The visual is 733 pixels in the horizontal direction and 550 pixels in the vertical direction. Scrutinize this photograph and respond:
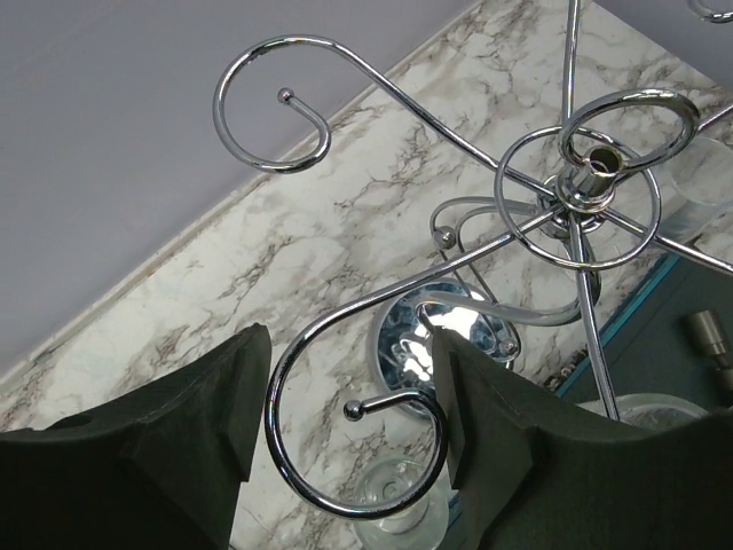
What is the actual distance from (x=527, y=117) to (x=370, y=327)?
0.324m

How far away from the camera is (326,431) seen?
435 millimetres

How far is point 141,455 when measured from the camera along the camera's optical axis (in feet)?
0.220

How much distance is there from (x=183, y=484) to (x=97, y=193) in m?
0.384

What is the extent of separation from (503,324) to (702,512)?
430mm

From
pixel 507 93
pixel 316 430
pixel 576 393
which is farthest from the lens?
pixel 507 93

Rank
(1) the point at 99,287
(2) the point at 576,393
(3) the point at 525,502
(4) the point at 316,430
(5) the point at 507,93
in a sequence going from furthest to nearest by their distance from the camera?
(5) the point at 507,93
(1) the point at 99,287
(4) the point at 316,430
(2) the point at 576,393
(3) the point at 525,502

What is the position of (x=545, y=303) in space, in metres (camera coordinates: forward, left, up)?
(0.475, -0.186, -0.024)

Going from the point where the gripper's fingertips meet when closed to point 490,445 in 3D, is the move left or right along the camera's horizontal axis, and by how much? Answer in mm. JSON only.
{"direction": "right", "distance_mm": 29}

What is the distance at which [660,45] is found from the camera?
23.55 inches

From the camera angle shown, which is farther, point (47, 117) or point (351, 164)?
point (351, 164)

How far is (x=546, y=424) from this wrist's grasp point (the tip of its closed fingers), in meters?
0.087

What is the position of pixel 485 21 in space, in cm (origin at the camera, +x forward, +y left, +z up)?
(59.4, -15.3, 34.6)

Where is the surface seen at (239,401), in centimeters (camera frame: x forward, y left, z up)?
(11.5, 3.4, -3.1)

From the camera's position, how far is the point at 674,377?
40.8 cm

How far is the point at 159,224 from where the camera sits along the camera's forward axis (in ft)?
1.549

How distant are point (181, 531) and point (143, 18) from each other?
348mm

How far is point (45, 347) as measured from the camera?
0.460 meters

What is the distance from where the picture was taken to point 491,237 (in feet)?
1.634

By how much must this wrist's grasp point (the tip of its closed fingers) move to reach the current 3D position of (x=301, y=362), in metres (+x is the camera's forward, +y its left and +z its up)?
(0.306, 0.063, -0.064)

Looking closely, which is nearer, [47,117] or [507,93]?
[47,117]

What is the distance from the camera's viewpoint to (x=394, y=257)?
19.32 inches

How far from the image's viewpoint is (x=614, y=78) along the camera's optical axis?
0.566 metres

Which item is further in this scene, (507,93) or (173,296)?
(507,93)

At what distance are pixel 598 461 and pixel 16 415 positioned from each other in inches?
21.80

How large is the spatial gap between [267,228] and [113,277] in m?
0.170

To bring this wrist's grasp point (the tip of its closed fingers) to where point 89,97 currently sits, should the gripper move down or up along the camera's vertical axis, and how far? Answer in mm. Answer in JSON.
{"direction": "up", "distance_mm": 152}
